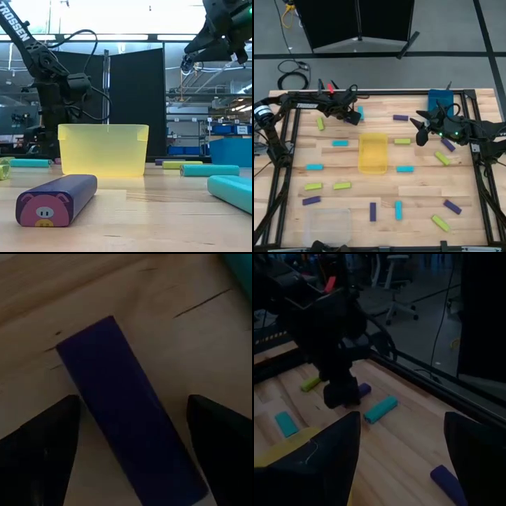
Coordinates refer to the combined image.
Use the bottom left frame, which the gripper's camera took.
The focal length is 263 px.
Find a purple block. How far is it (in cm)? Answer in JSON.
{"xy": [109, 360], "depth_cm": 9.2}
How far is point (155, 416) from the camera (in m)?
0.092
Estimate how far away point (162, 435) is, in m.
0.092
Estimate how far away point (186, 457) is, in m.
0.094
